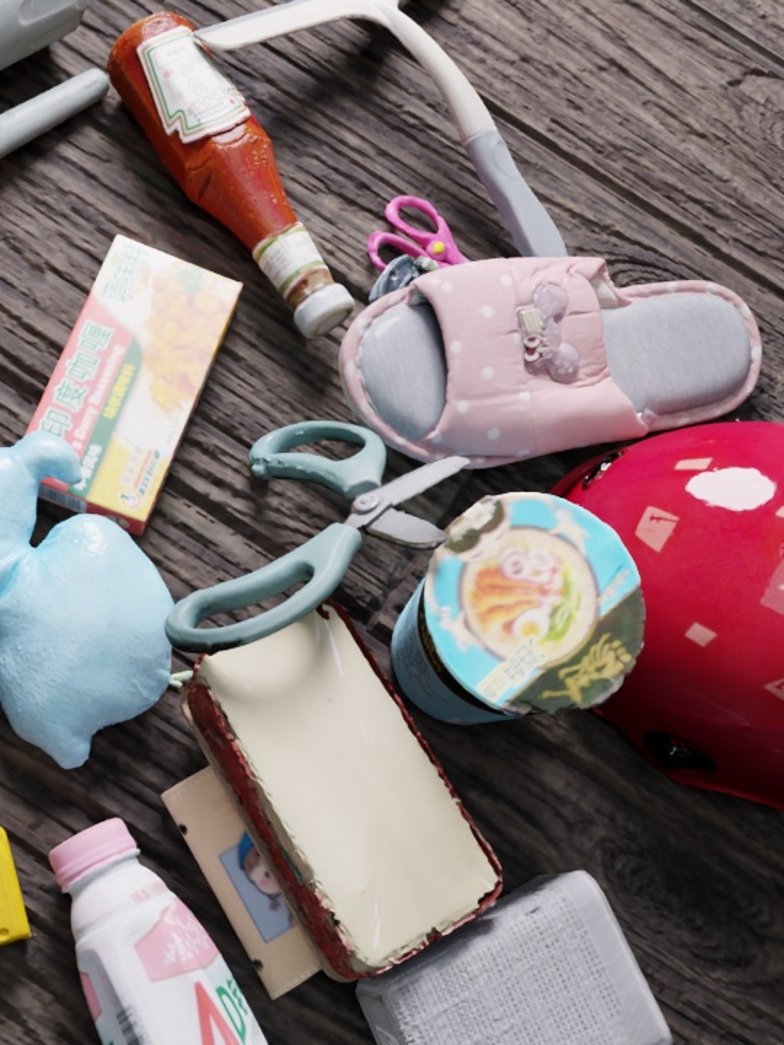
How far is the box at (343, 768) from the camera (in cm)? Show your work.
Opposite edges: (256, 640), (428, 947)
True span across the view ≈ 16.7 cm
Span in pixels = √((428 - 256)² + (947 - 640)²) = 352 px
Focal length ≈ 1330 px
Distance = focal length × true span / span in pixels = 1330 × 16.7 / 352 = 63.1 cm
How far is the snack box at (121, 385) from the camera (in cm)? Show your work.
Opposite edges: (174, 256), (70, 510)
True span across the view ≈ 15.1 cm
Span in pixels = √((174 - 70)² + (510 - 256)²) = 274 px
Distance = focal length × true span / span in pixels = 1330 × 15.1 / 274 = 73.3 cm
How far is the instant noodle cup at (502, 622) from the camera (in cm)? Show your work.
Opposite edges: (396, 619), (645, 619)
True span across the view ≈ 12.7 cm
Span in pixels = 645 - 396 = 249 px
Distance = focal length × true span / span in pixels = 1330 × 12.7 / 249 = 67.8 cm
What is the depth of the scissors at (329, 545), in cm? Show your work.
Opposite edges: (165, 628), (469, 463)
True span across the view ≈ 17.4 cm
Span in pixels = √((469 - 165)² + (628 - 463)²) = 346 px
Distance = focal length × true span / span in pixels = 1330 × 17.4 / 346 = 66.9 cm
